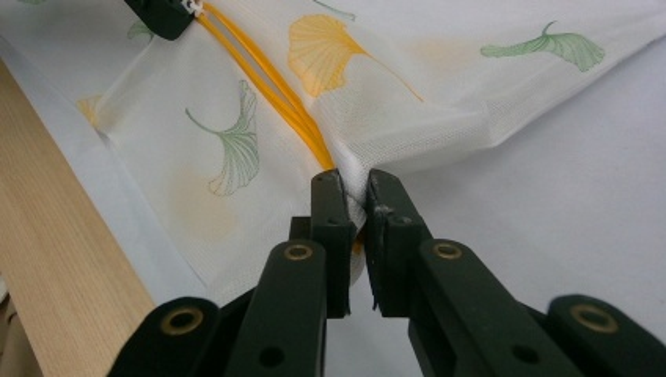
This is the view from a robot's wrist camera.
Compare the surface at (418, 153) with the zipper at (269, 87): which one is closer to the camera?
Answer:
surface at (418, 153)
